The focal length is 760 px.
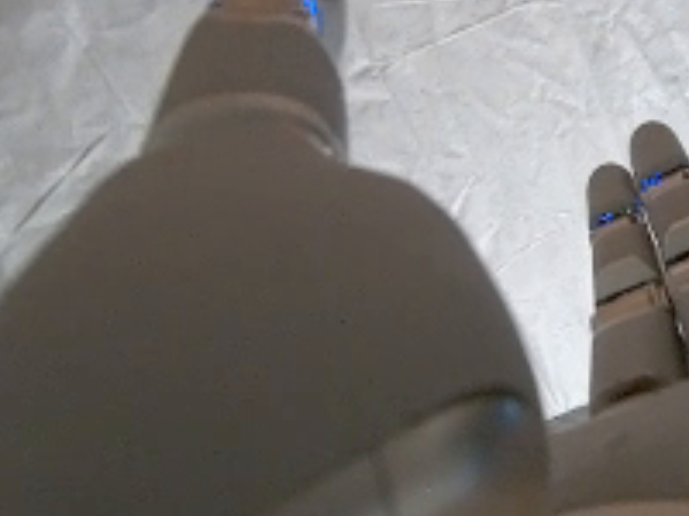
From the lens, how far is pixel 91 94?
2.827 ft

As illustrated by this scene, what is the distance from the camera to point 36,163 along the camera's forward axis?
904 mm

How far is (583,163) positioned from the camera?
824 millimetres

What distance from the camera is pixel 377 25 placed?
78.7cm

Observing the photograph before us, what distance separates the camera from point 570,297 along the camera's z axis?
908 mm

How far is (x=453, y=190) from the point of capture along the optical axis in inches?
33.91

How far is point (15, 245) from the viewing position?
95.4 cm

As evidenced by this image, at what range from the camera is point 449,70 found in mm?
797

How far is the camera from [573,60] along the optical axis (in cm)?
77.1
